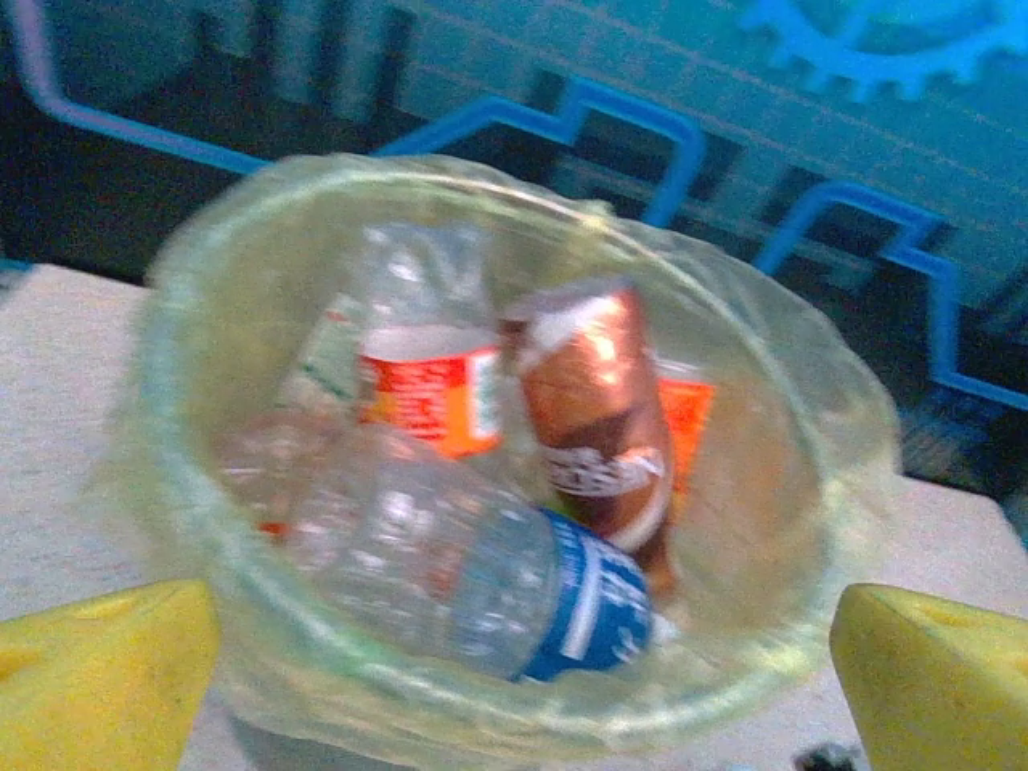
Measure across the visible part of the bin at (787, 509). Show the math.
Real span ~ 24.0 cm
Edge pixels: (128, 386), (864, 570)
Span in pixels = sqrt((864 - 128)**2 + (570 - 386)**2) = 759 px
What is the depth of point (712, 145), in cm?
48.4
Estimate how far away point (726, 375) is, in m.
0.314
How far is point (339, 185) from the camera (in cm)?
27.8
